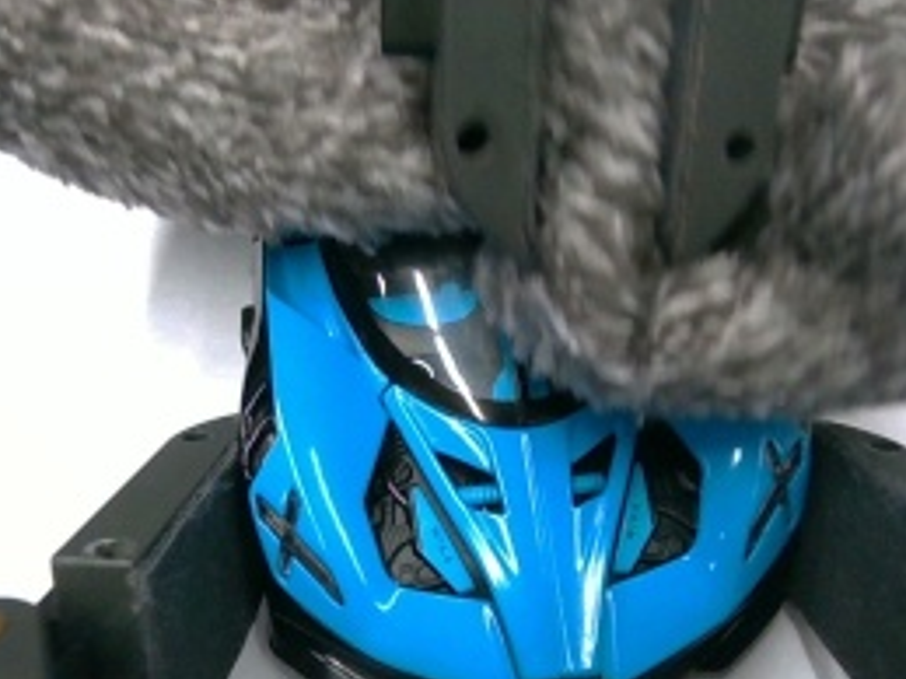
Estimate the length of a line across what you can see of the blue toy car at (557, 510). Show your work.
Real span ≈ 5.9 cm
Opposite edges: (243, 428), (774, 568)
Span in pixels = √((774 − 243)² + (568 − 428)²) = 549 px
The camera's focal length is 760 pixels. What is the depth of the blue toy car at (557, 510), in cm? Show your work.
Depth = focal length × real span / span in pixels = 760 × 5.9 / 549 = 8.2 cm
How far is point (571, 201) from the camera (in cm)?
7.1
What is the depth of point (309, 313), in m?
0.080
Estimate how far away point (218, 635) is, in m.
0.075
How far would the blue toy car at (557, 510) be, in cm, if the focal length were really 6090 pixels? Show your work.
Depth = focal length × real span / span in pixels = 6090 × 5.9 / 549 = 65.4 cm
